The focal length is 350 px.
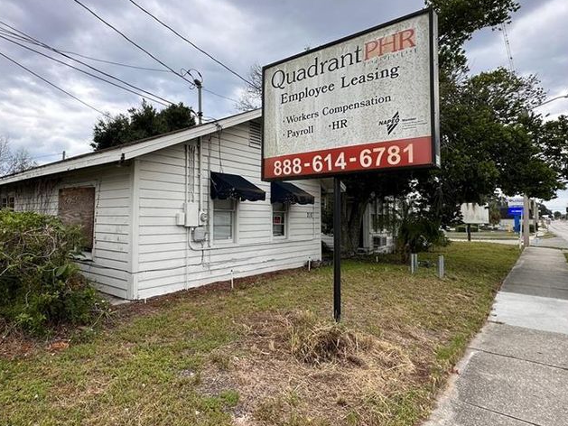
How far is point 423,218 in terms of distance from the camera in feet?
41.1

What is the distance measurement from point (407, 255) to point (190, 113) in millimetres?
14704

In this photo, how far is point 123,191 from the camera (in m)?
6.13

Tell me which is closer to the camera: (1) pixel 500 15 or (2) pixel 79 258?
(2) pixel 79 258

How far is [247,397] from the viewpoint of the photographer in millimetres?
3043

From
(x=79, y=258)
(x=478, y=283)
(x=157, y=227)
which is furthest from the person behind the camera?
(x=478, y=283)

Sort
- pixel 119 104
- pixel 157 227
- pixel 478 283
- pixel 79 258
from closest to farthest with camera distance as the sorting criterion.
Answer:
pixel 79 258, pixel 157 227, pixel 478 283, pixel 119 104

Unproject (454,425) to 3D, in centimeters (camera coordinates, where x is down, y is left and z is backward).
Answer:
(162, -127, -296)

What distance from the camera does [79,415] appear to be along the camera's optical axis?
255 centimetres

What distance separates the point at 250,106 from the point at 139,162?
1676cm

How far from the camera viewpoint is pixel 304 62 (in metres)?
4.77

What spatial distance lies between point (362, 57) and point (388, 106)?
0.72m

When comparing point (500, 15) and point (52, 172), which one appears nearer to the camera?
point (52, 172)

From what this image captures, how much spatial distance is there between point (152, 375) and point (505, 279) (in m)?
10.0

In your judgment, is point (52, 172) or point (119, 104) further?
point (119, 104)

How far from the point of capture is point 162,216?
21.2 feet

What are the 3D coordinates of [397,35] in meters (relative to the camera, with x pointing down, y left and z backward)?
(-2.00, -1.24, -4.10)

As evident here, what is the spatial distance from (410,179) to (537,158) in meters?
3.30

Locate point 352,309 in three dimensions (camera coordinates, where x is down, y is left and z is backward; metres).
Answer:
(1.55, -1.06, -5.99)

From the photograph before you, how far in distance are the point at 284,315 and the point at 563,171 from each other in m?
10.5

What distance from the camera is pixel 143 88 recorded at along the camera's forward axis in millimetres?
11688

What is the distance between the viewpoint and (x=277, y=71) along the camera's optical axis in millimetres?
4997

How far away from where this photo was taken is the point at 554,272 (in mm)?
11880
